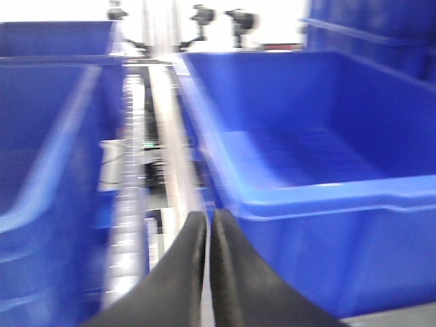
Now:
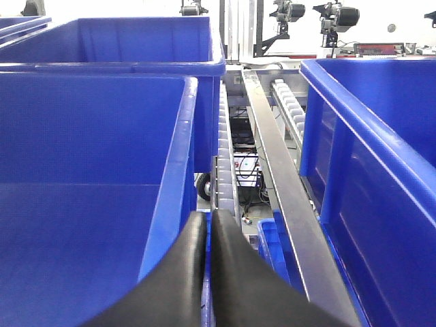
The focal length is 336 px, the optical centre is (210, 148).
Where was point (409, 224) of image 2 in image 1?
hidden
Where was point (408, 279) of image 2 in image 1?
hidden
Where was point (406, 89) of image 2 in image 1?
[247, 72]
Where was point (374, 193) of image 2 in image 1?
hidden
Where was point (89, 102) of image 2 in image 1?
[17, 85]
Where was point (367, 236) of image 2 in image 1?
hidden
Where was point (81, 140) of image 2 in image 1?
[11, 115]
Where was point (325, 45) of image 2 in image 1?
[235, 46]
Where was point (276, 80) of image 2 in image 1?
hidden
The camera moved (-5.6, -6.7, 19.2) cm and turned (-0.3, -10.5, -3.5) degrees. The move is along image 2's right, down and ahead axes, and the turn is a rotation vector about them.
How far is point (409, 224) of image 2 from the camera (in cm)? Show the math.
Same point in image 1: hidden, so can't triangulate
Estimated depth ≈ 24.2 cm
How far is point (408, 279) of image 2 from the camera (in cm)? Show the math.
Same point in image 1: hidden, so can't triangulate
Estimated depth ≈ 24.1 cm
